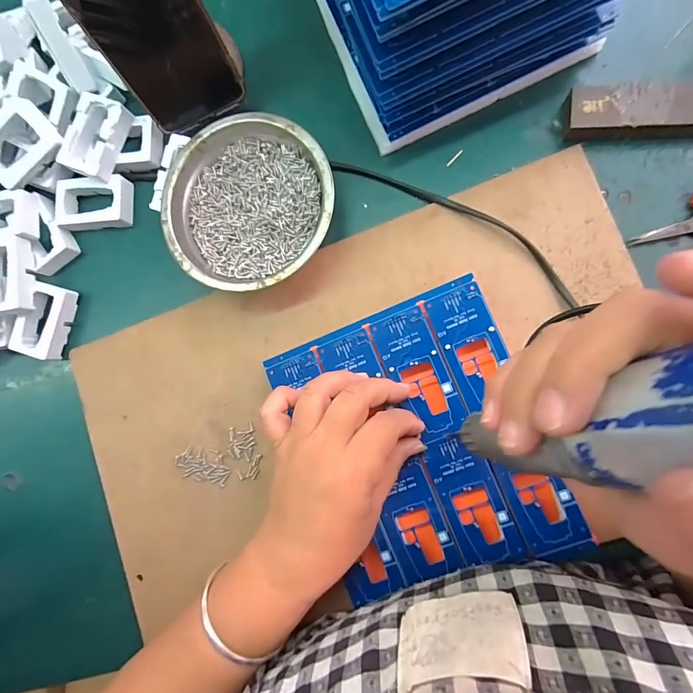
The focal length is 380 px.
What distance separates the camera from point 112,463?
12.33 inches

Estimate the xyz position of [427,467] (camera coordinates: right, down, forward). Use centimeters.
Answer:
(5.5, 8.2, 25.7)

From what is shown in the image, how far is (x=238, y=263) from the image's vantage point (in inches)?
11.22

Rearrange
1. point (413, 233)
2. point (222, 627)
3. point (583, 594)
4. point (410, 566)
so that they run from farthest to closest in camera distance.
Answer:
1. point (413, 233)
2. point (410, 566)
3. point (222, 627)
4. point (583, 594)

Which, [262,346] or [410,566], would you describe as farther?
[262,346]

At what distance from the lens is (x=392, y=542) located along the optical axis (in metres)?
0.258

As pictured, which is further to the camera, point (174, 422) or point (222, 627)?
point (174, 422)

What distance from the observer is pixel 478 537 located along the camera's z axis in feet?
0.816

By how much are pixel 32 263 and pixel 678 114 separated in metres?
0.495

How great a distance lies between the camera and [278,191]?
11.15 inches

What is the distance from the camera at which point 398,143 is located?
0.287m

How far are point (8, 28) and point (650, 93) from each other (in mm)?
497

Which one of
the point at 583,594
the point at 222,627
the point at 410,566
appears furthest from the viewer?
the point at 410,566

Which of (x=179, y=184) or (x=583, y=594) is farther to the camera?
(x=179, y=184)

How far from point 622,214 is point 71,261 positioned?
1.441ft

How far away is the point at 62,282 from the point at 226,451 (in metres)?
0.215

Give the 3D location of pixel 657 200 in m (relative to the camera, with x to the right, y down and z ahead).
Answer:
(0.214, -0.101, 0.262)

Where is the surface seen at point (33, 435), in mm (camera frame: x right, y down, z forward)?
(-309, 87, 374)

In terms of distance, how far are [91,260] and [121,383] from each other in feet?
0.389

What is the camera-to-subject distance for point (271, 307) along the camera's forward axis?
0.299 metres

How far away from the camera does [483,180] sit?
0.926ft

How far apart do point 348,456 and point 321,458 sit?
16mm

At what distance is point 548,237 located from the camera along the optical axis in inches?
10.66
